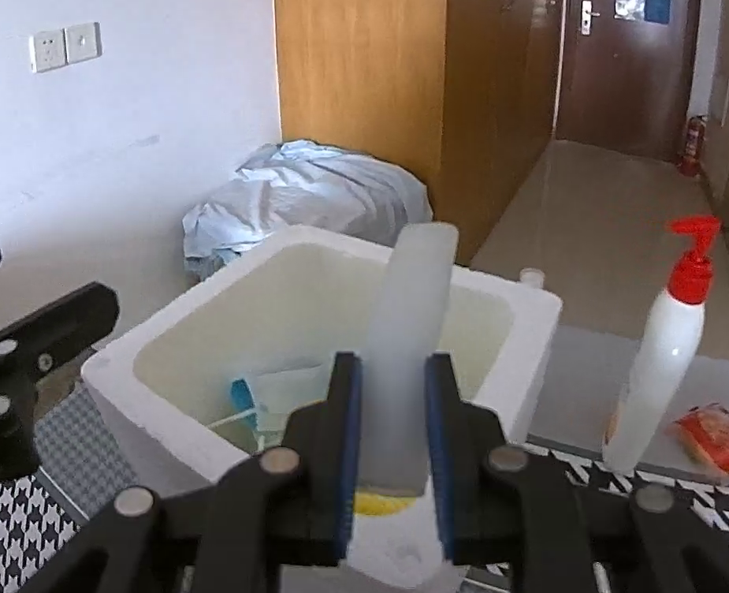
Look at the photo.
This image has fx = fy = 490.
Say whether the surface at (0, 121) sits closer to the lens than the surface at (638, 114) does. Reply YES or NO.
YES.
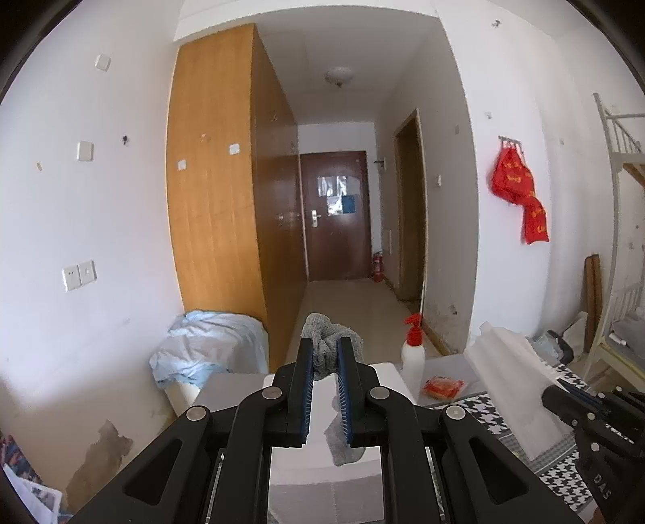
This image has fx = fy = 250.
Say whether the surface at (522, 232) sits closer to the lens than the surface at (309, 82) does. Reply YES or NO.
YES.
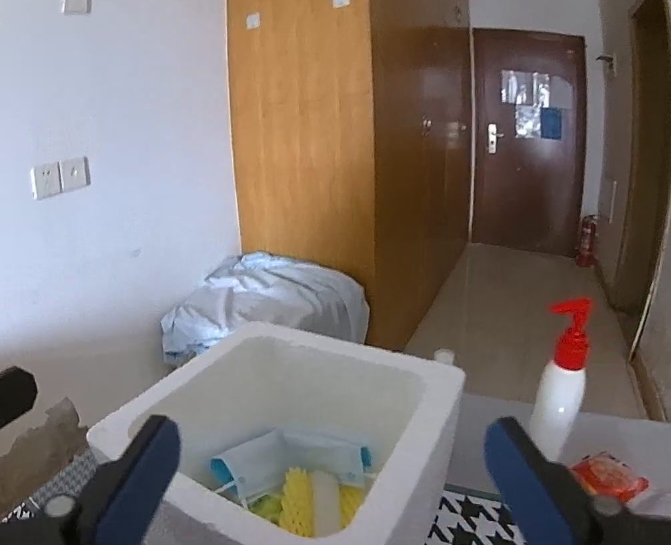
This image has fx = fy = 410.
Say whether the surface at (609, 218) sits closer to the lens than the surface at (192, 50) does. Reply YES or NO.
NO.
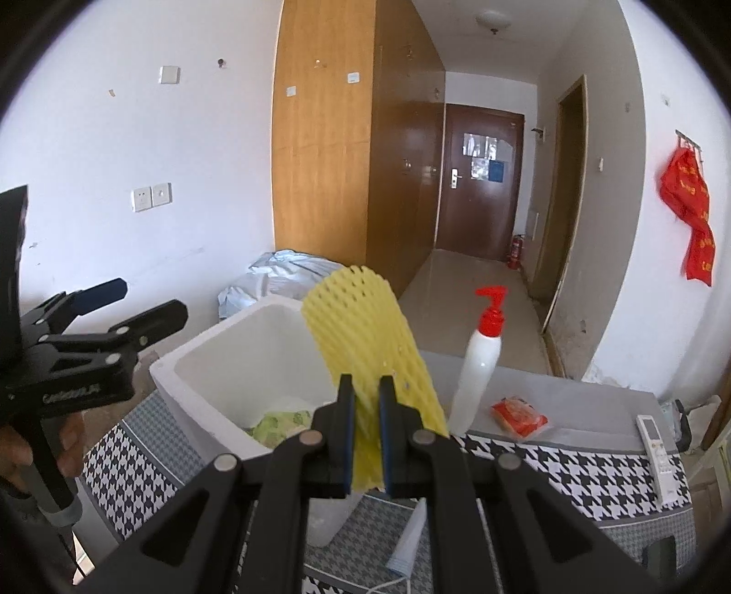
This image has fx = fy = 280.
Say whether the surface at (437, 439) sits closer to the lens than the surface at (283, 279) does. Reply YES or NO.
YES.
